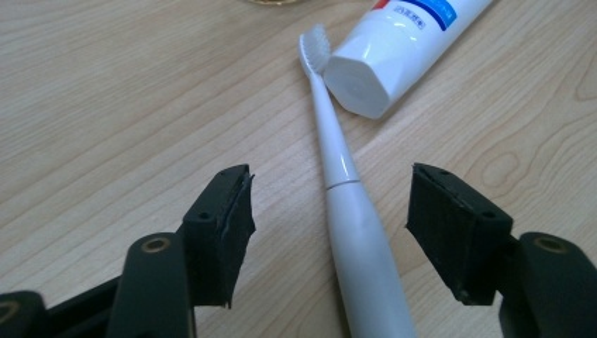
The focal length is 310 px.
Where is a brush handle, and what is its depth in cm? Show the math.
Position in the image: (373, 297)
Edge pixels: (337, 270), (391, 256)
Size in pixels = sqrt((391 - 337)**2 + (270 - 256)**2) = 56 px
Real size ~ 2.3 cm
Depth = focal length * real size / size in pixels = 310 * 2.3 / 56 = 12.7 cm
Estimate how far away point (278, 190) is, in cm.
14.8
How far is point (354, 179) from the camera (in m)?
0.133
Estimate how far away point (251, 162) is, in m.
0.151
